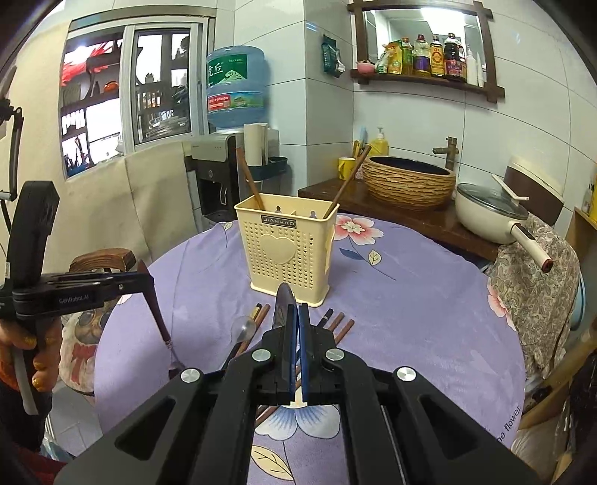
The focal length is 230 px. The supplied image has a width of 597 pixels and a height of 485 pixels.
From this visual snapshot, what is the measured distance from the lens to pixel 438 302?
0.336 metres

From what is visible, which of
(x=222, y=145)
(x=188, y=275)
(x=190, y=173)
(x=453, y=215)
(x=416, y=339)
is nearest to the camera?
(x=416, y=339)

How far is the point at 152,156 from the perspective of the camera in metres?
0.822

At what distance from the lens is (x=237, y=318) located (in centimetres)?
33.8

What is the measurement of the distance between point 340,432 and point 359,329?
0.515 feet

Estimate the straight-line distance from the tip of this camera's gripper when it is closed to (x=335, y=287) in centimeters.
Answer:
27.7

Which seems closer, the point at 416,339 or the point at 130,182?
the point at 416,339

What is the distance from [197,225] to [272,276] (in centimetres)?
93.9

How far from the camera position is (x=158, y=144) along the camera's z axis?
834 millimetres

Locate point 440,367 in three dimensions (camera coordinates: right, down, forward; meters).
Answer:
(0.188, 0.154, 0.232)

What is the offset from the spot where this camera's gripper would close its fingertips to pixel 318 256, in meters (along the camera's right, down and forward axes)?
(0.026, -0.030, 0.180)

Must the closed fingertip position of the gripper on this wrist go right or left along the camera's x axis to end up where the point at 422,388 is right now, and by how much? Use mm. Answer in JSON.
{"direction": "right", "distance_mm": 35}

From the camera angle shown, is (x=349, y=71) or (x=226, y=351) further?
(x=349, y=71)

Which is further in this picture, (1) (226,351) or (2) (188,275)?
(2) (188,275)

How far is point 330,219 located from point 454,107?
992 mm

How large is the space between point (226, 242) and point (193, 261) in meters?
0.098

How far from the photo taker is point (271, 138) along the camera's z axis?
36.30 inches

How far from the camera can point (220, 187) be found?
961 mm

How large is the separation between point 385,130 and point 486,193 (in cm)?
63.1

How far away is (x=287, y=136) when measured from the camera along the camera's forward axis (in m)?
0.918

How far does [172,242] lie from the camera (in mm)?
1053

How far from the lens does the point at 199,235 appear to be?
0.572 m

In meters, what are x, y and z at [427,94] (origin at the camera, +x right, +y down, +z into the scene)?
(0.601, -0.729, 0.751)

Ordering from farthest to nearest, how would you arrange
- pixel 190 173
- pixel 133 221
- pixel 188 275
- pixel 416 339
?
pixel 190 173 > pixel 133 221 > pixel 188 275 > pixel 416 339

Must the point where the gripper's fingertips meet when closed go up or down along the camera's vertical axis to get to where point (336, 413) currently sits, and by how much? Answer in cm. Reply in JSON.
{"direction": "down", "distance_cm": 14.4}

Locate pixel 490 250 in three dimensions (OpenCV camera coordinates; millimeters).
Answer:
(577, -2, 506)

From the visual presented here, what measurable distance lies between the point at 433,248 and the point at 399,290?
197mm
